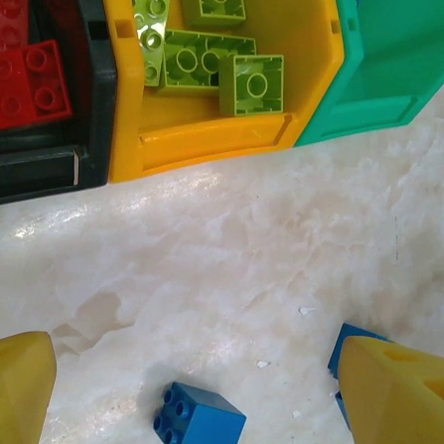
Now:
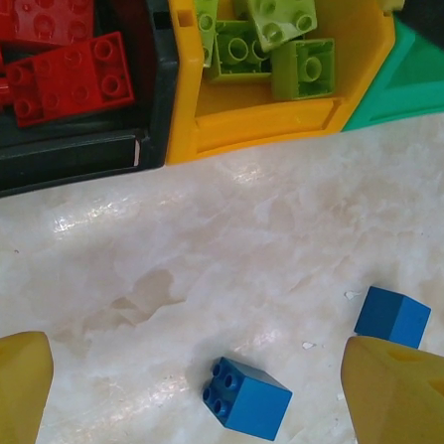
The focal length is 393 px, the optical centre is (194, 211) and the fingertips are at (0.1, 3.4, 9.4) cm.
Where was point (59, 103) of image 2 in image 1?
out of view
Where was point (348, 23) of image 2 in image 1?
[296, 39]
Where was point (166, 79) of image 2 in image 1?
[104, 94]
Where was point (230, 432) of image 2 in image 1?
out of view
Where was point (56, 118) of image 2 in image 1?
out of view
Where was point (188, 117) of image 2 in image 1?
[131, 133]
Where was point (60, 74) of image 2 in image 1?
out of view
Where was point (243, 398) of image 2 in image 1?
[195, 426]
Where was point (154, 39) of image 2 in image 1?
[89, 50]
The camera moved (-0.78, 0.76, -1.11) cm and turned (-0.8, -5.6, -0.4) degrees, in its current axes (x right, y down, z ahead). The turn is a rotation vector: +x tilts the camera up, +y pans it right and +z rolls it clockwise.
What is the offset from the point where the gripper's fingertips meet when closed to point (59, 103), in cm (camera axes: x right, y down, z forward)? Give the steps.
In image 1: out of view, so can't triangulate
Depth by eye ≈ 18.8 cm
Right of the camera = (x − centre x) × depth / focal length = (59 − 194) × 18.8 / 393 = -6.5 cm
Down from the camera = (y − centre y) × depth / focal length = (103 − 211) × 18.8 / 393 = -5.2 cm
Offset = (right, down, depth) − fingertips = (-6.5, -5.2, 18.8) − (0.1, 3.4, 9.4) = (-6.6, -8.6, 9.4) cm
Between the fingers? no
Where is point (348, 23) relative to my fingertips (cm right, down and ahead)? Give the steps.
In image 1: (296, 39)
Lens distortion: small
Corrected for the turn = (296, 39) rotated by (0.8, 5.6, 0.4) degrees = (340, 28)
Disparity in x = 340 − 348 = -8 px, too small to triangulate
Depth by eye ≈ 21.5 cm
Right of the camera ≈ 8.5 cm
Down from the camera ≈ -10.5 cm
Offset = (right, down, depth) − fingertips = (8.5, -10.5, 21.5) − (0.1, 3.4, 9.4) = (8.4, -13.9, 12.1) cm
Between the fingers? no
